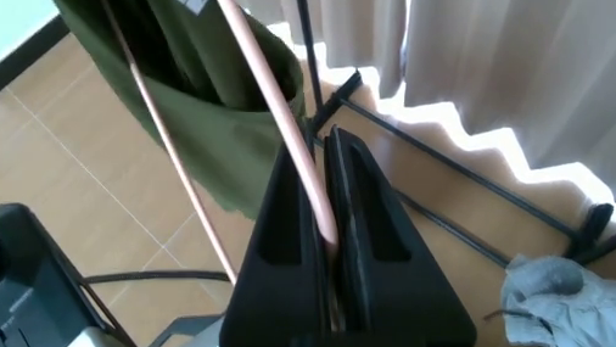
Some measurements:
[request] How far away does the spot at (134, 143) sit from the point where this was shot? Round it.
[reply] 133 cm.
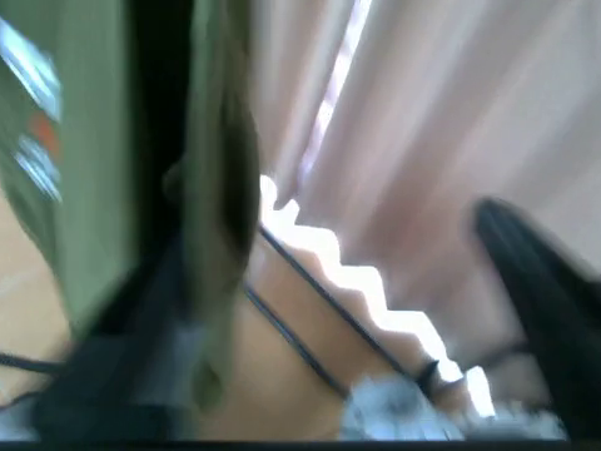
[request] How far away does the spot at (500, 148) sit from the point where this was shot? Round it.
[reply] 71 cm.
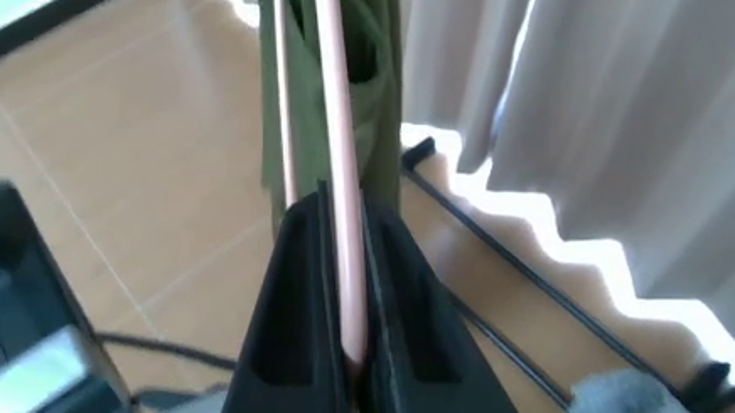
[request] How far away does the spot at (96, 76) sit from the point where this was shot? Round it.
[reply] 158 cm.
